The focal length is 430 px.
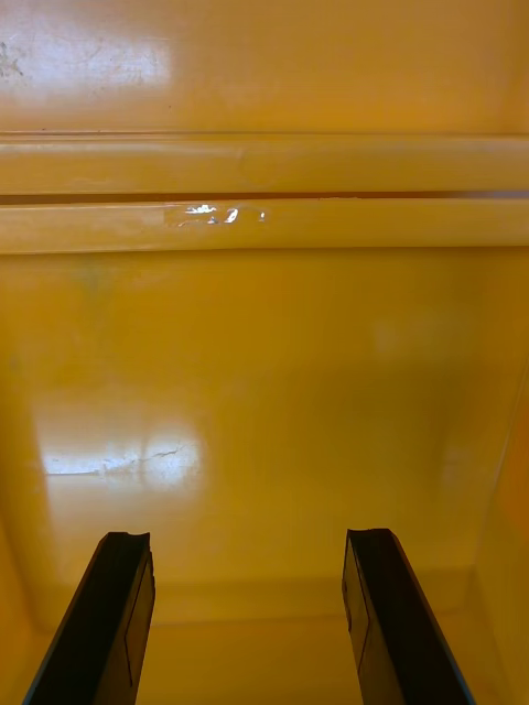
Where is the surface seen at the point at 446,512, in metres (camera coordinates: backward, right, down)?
(-0.268, 0.120, 0.107)

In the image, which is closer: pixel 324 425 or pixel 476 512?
pixel 324 425

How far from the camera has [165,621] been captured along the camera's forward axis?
299 mm

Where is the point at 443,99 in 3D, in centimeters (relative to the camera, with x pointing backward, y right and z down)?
(-18.1, 8.0, -10.2)

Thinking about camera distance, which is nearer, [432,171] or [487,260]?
[432,171]

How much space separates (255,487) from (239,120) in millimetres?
194

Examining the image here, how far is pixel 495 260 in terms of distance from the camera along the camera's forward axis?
208mm

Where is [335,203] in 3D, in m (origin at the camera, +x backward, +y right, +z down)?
(-0.133, 0.025, -0.043)

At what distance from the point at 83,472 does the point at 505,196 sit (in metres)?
0.24

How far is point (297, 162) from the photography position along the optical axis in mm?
128

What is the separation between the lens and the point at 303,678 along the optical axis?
0.28 meters

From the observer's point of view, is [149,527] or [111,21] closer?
[111,21]

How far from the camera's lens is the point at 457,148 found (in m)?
0.13

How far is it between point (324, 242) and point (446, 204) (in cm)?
4.0

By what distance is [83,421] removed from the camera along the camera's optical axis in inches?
9.22

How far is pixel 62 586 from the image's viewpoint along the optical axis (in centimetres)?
28.3

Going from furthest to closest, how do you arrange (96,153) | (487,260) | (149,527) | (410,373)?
1. (149,527)
2. (410,373)
3. (487,260)
4. (96,153)

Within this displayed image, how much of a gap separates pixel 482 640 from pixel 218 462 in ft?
0.69

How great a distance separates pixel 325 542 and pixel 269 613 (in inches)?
2.92

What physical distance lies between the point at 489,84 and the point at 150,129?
144 mm

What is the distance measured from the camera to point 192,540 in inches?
10.64

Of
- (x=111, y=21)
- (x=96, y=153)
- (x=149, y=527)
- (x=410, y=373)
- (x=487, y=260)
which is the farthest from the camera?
(x=149, y=527)

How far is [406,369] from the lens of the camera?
0.750 feet
